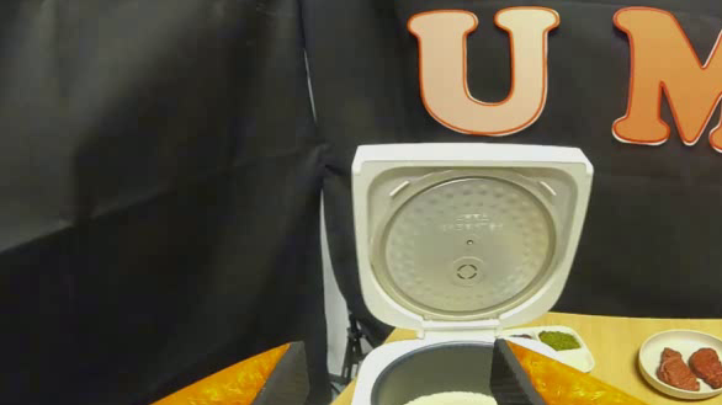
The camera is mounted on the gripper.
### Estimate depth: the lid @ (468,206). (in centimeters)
Roughly 37.6 centimeters.

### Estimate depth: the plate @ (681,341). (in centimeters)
Roughly 52.5 centimeters.

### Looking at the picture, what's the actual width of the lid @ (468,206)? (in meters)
Roughly 0.232 meters.

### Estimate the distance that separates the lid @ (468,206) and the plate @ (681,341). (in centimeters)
Roughly 55.5 centimeters.

